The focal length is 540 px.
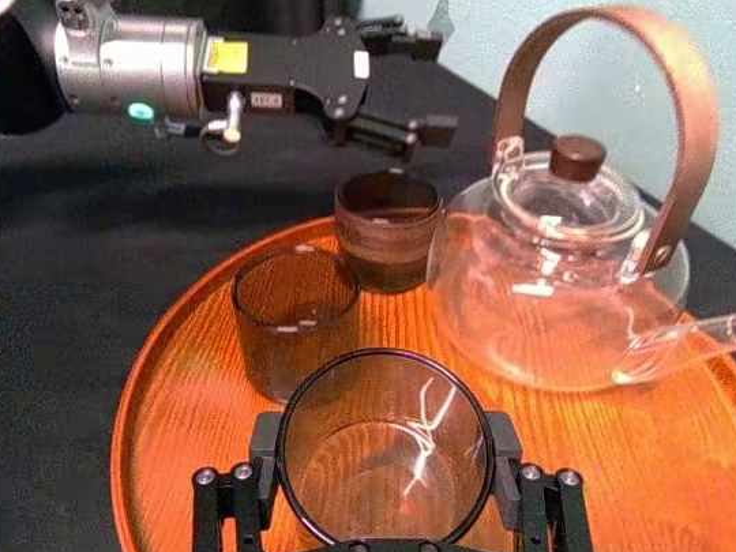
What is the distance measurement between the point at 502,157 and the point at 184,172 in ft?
1.01

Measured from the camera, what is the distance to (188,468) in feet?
0.84

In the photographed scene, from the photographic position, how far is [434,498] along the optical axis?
0.622 ft

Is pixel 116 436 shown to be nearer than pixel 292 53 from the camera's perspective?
Yes

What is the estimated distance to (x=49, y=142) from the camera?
543mm

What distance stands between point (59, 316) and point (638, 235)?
342 millimetres

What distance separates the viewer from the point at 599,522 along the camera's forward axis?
0.24 metres

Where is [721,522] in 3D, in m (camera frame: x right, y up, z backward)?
(0.159, -0.111, -0.241)

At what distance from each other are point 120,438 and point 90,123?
44.8cm

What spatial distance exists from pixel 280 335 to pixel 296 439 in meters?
0.08

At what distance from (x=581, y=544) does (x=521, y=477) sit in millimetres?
22

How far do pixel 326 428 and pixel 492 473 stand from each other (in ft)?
0.21

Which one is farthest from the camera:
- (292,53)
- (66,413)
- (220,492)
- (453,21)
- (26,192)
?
(453,21)

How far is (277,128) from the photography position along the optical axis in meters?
0.58

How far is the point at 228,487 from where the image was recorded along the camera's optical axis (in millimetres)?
152

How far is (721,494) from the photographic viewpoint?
0.25m

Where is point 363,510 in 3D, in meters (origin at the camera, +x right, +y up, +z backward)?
(-0.002, -0.083, -0.191)

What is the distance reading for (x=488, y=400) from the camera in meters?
0.29

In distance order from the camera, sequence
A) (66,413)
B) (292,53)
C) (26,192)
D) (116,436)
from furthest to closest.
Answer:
(26,192) → (292,53) → (66,413) → (116,436)

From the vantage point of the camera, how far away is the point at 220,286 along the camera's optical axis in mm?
362

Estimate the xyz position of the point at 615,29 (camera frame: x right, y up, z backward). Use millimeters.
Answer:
(225, 225, -484)

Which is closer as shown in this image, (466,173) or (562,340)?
(562,340)

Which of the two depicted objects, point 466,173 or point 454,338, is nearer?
point 454,338
